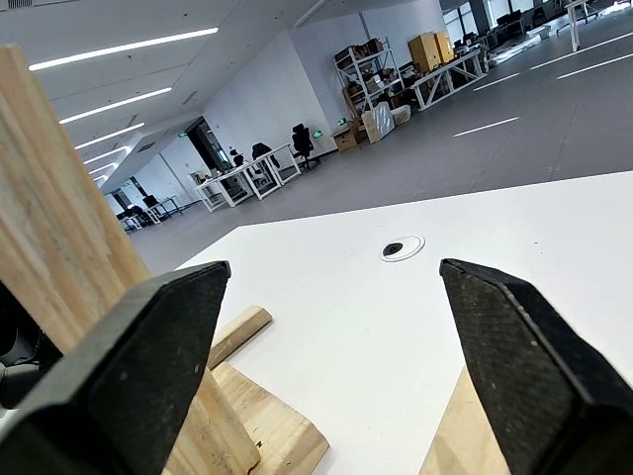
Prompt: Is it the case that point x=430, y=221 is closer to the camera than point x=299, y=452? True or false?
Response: False

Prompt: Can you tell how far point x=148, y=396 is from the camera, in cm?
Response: 6.1 centimetres

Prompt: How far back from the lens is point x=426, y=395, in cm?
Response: 20.0 centimetres

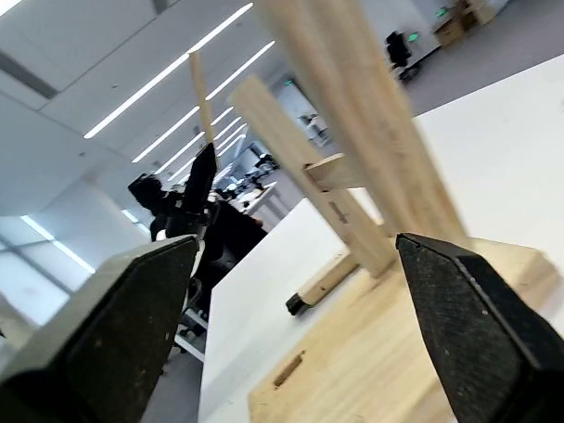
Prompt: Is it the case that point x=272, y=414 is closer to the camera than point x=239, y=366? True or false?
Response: True

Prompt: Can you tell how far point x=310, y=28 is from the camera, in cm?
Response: 14.6 centimetres

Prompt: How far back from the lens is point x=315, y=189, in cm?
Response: 27.1 centimetres

